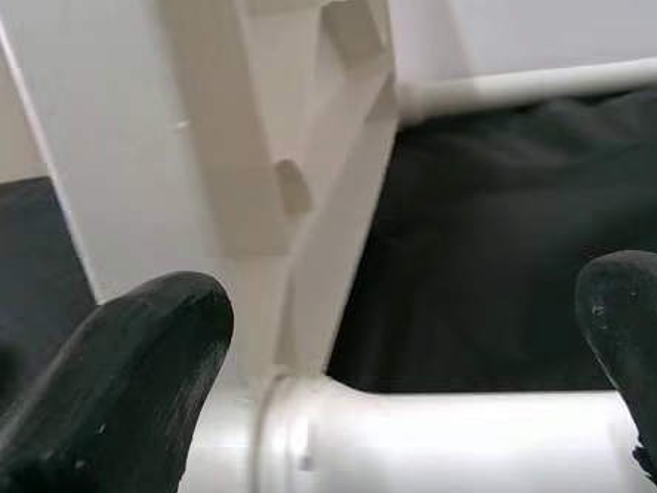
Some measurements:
measured depth of the point at (185, 202)	15.1 cm.
farther item, the point at (139, 131) vs the point at (611, 342)	The point at (139, 131).
measured depth of the leg at (472, 464)	15.8 cm.
the point at (172, 382) camera range	7.8 cm.
